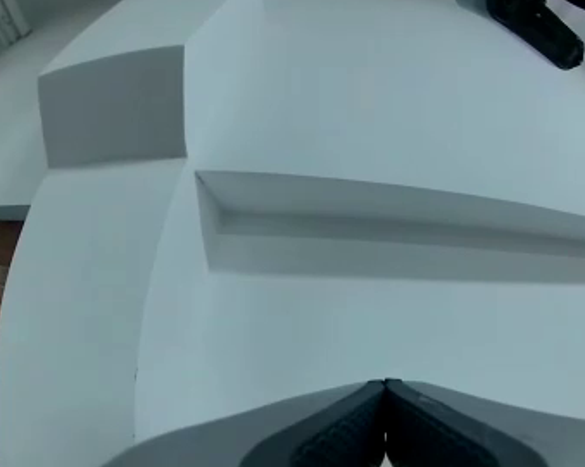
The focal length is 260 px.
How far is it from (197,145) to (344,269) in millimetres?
388

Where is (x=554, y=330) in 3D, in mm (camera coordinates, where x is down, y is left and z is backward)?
(255, -675, -428)

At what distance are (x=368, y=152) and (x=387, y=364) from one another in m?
0.437

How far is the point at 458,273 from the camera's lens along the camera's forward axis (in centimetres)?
52.9

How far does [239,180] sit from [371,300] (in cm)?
36.7

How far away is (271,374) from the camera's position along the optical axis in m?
0.486

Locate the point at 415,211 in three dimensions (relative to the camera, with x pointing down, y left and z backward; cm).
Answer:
(-5.5, -26.9, -53.6)

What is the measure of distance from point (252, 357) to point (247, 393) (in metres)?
0.073

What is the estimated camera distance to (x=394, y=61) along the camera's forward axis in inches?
22.41

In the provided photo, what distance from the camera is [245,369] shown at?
0.495 meters

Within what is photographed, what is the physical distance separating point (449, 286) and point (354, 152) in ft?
1.231

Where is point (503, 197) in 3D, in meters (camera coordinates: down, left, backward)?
(-0.089, -0.434, -0.430)

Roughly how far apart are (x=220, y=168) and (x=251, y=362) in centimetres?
37.8

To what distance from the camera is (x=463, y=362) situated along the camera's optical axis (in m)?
0.443

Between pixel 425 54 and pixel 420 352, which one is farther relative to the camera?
pixel 425 54

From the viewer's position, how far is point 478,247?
1.804ft

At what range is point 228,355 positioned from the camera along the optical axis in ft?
1.671

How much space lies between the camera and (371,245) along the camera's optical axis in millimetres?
579

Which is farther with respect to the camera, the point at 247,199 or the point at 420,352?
the point at 247,199

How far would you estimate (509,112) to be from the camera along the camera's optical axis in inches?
19.86
